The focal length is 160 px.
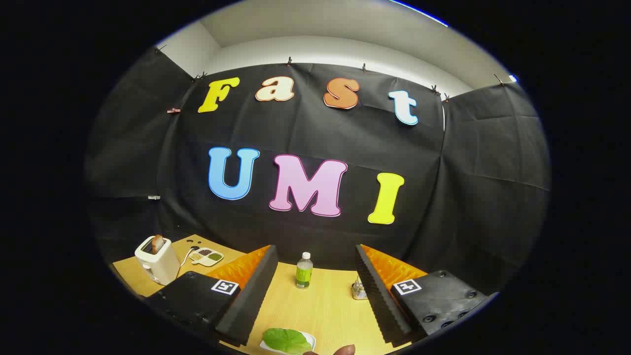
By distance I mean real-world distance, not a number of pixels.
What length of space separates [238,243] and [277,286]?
40.5 centimetres

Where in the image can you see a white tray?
(309,338)

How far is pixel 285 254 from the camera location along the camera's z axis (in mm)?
793

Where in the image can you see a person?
(343, 351)

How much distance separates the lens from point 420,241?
31.09 inches

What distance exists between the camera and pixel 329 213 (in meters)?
0.783

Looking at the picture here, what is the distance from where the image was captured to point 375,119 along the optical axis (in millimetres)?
773

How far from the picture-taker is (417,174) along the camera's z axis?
0.783m

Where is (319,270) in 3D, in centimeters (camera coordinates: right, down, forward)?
(-0.5, 50.2, 71.1)

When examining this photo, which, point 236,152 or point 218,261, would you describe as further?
point 236,152

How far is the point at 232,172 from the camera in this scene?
2.551ft

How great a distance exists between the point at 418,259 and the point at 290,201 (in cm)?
87.5

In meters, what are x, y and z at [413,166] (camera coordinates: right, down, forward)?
(0.512, -0.108, 0.781)

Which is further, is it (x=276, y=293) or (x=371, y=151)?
(x=371, y=151)

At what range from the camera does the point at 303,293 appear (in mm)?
508

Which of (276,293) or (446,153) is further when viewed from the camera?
(446,153)

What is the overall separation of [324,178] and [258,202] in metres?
0.363

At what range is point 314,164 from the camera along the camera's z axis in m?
0.775

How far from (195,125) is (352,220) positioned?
1.184 m
